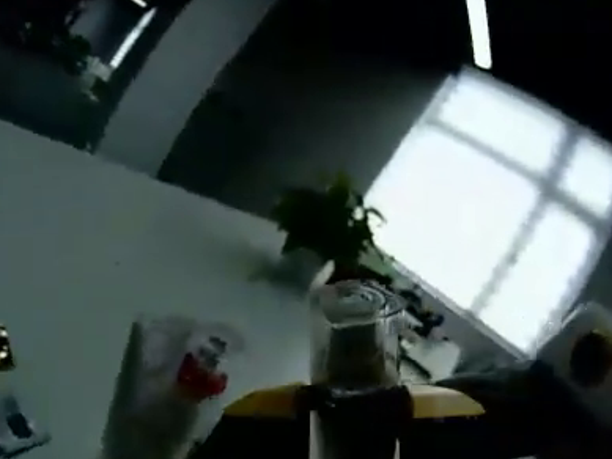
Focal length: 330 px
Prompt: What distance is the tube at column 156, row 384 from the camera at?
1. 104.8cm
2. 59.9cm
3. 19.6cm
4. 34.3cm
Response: 3. 19.6cm

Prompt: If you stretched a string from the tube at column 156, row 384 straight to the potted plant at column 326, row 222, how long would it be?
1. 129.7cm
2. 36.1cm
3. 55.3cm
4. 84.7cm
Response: 4. 84.7cm

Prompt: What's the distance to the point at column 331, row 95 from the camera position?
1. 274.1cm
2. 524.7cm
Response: 1. 274.1cm

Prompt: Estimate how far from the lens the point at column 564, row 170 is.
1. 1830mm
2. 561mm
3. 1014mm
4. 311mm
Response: 1. 1830mm

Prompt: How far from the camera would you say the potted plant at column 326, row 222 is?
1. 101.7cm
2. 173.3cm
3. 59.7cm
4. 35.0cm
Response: 1. 101.7cm

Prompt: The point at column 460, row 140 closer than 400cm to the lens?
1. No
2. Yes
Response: 2. Yes

